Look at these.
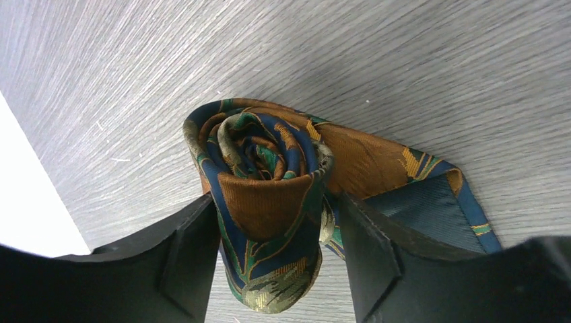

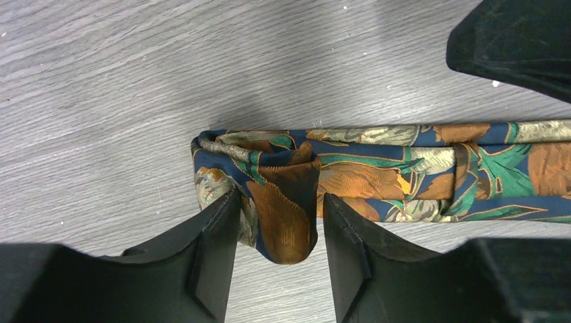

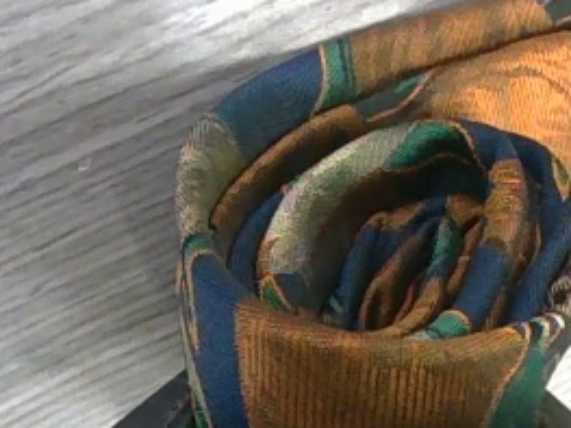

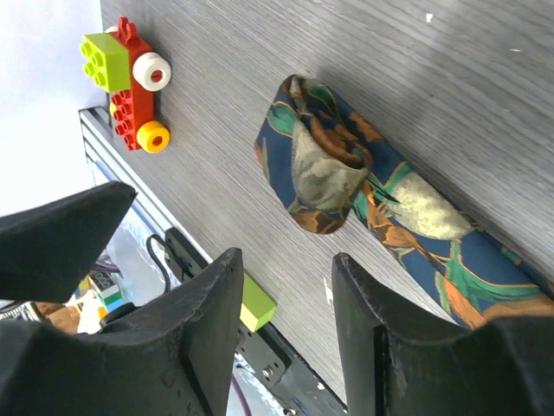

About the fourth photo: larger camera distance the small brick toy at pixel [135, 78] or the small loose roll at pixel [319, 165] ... the small brick toy
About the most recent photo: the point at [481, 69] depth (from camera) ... 5.7 inches
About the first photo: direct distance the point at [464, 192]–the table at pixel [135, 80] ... 9.4 inches
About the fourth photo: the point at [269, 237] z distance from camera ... 11.8 inches
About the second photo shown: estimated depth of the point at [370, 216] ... 7.2 inches
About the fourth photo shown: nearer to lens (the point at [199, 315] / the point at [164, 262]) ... the point at [199, 315]
